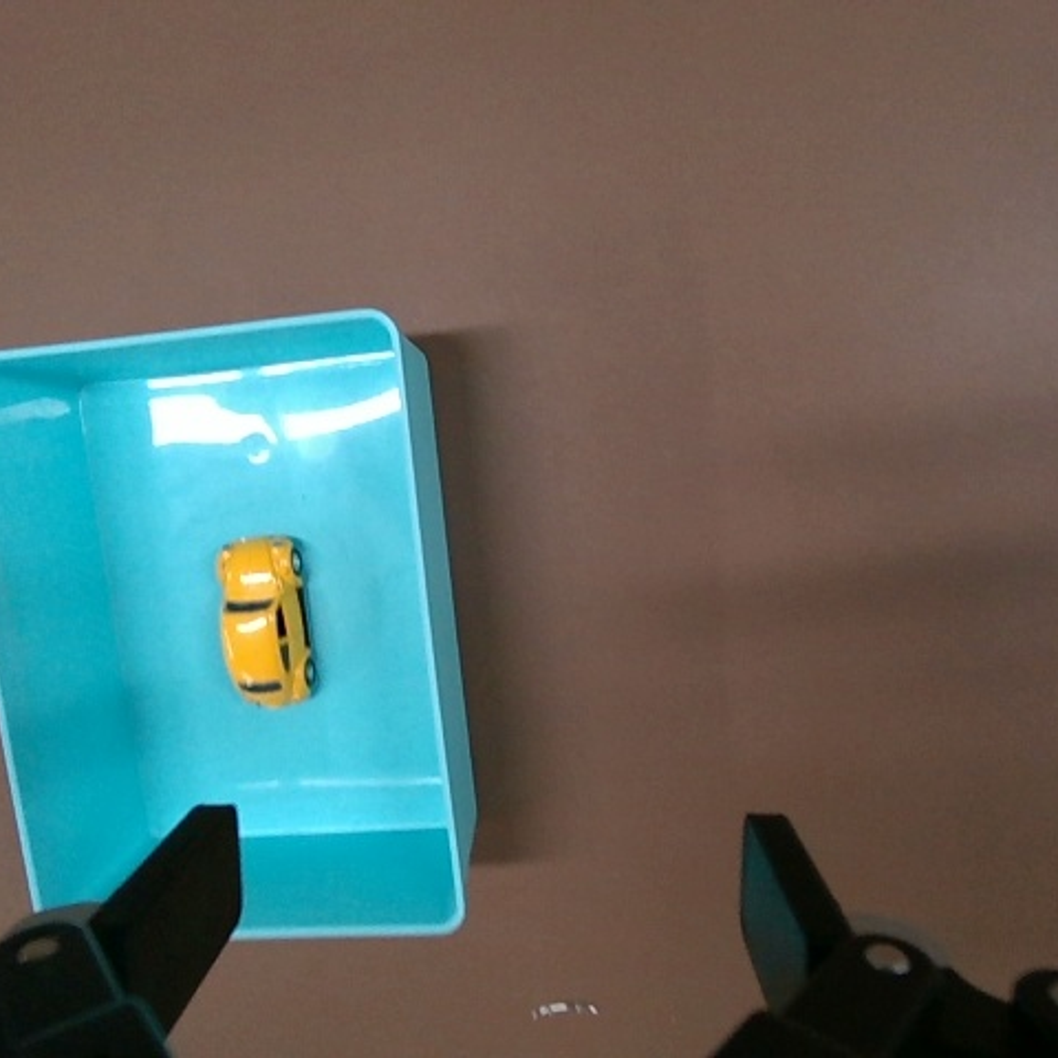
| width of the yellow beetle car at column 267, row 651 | 4.8 cm. |
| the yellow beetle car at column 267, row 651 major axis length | 10.2 cm. |
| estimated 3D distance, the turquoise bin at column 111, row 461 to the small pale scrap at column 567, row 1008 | 45.6 cm. |
